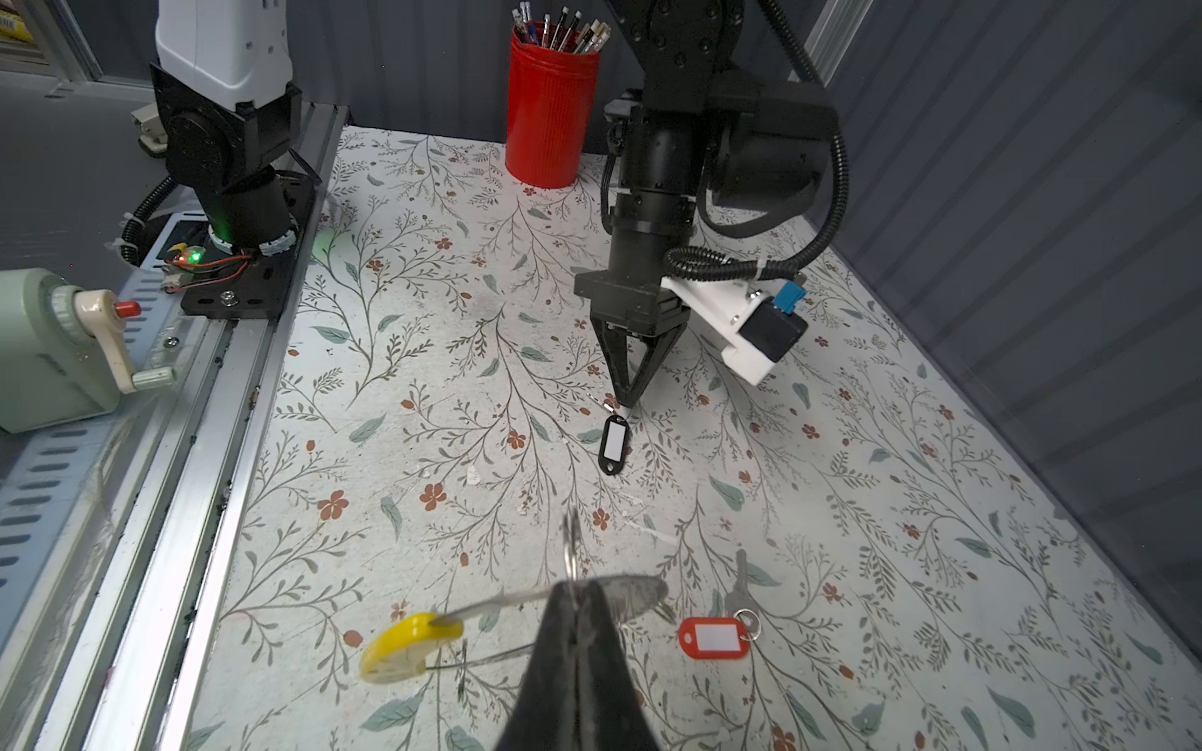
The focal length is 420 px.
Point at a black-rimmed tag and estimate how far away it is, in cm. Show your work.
Location: (615, 434)
Edge pixels: (608, 474), (619, 416)
Span in pixels = sqrt((619 - 608)^2 + (474 - 416)^2) = 59 px
True span ≈ 5.0 cm
Depth = focal length * true span / span in pixels = 420 * 5.0 / 59 = 35.6 cm
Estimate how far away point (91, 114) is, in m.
0.48
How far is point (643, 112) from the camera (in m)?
0.26
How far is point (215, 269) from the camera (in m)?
0.37
